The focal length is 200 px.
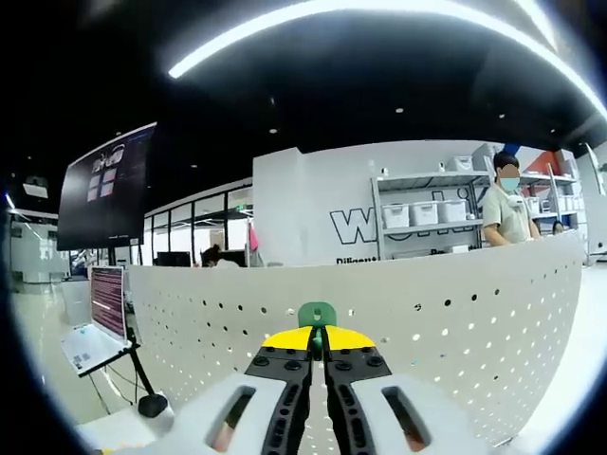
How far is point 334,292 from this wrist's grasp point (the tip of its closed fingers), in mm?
23

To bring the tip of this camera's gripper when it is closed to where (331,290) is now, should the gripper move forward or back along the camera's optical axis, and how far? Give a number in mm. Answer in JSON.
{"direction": "forward", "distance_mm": 21}

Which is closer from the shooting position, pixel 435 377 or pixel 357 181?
pixel 435 377

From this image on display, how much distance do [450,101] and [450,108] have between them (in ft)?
0.445

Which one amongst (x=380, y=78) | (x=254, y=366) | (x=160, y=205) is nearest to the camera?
(x=254, y=366)

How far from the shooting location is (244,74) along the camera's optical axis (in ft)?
4.855

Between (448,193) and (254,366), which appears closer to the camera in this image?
(254,366)

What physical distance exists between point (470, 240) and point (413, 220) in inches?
42.14

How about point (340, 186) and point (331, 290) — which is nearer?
point (331, 290)

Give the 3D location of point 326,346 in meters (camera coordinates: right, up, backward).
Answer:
(0.005, -0.055, -0.086)

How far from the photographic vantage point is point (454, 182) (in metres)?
2.046

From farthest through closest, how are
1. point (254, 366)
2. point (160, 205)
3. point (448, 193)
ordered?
point (160, 205) > point (448, 193) > point (254, 366)

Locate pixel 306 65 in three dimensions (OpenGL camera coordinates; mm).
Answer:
(-85, 1660, -1476)

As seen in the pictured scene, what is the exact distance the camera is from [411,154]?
241.3cm

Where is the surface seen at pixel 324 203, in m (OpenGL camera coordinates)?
(0.128, 0.401, -2.686)

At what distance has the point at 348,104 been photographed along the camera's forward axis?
2052 millimetres

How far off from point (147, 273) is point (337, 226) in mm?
2463

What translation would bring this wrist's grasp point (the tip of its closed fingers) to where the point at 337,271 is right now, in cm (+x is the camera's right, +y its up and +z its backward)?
(0.5, 2.6, -2.1)

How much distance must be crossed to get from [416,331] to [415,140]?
3.018 m

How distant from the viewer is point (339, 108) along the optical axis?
2125mm

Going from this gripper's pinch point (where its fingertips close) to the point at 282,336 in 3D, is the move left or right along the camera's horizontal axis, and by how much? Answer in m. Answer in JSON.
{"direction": "left", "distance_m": 0.028}

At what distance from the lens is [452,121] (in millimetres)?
2008

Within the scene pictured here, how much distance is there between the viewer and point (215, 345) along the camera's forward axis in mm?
179

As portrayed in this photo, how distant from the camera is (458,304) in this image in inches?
4.79

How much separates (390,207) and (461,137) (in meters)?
2.009

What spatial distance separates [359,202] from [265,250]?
4.715ft

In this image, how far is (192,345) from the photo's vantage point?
19.0 cm
